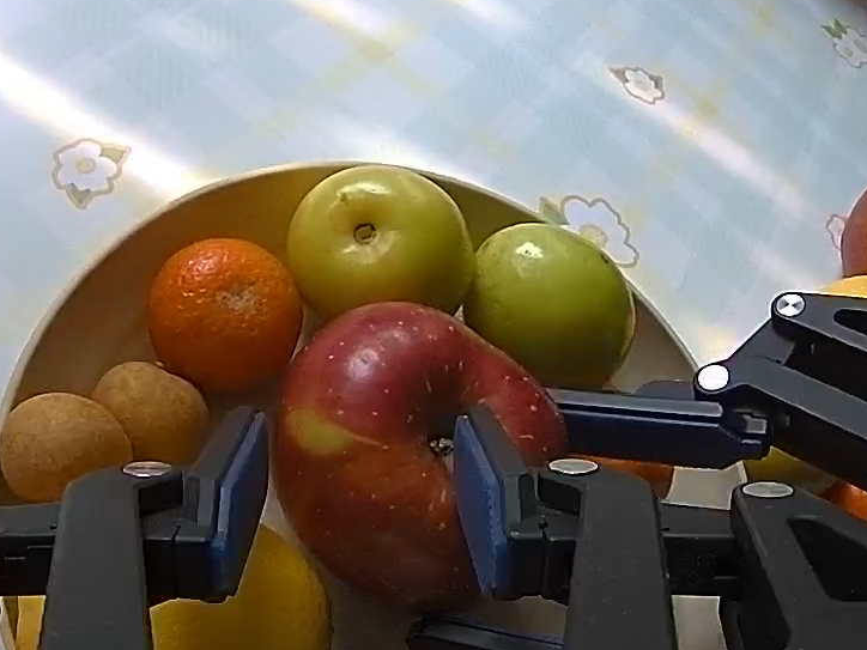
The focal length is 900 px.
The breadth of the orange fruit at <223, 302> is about 1.4in.
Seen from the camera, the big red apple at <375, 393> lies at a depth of 6.2in.
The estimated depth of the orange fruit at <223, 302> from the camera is 7.9in.
